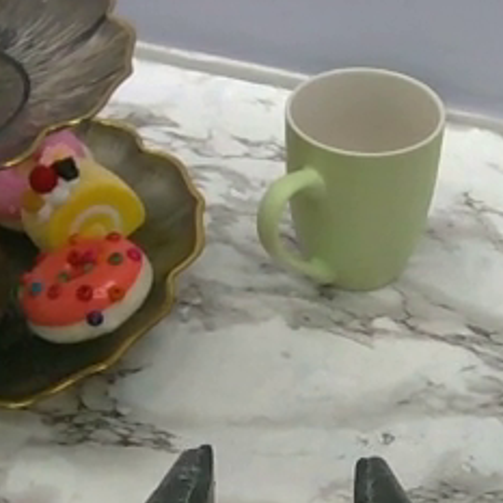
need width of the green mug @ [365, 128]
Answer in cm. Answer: 8 cm.
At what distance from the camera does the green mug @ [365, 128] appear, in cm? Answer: 47 cm.
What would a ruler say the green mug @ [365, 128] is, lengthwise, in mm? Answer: 119 mm.
